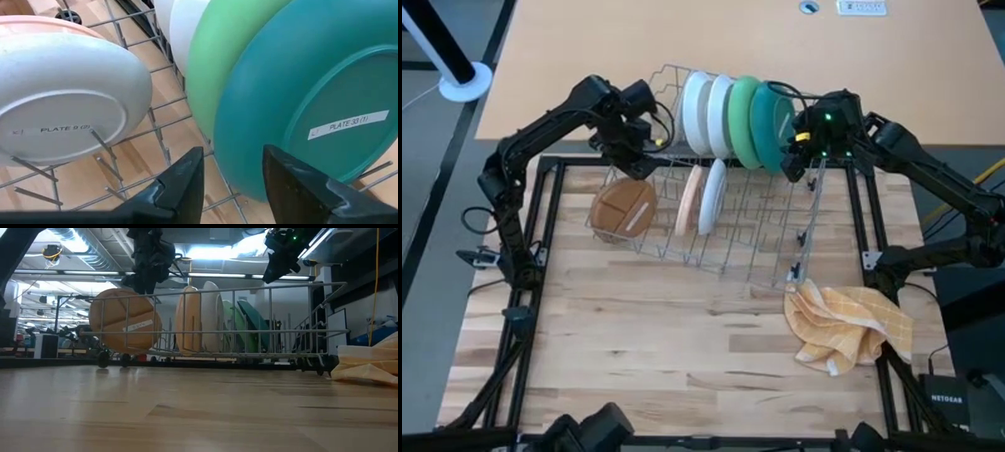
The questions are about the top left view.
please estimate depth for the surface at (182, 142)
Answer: It's roughly 0.395 meters from the lens.
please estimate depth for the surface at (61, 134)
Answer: It's roughly 0.266 meters from the lens.
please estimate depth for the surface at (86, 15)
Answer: It's roughly 0.516 meters from the lens.
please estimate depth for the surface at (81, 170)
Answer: It's roughly 0.375 meters from the lens.
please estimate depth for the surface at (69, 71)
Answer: It's roughly 0.209 meters from the lens.
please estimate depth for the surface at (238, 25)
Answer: It's roughly 0.171 meters from the lens.
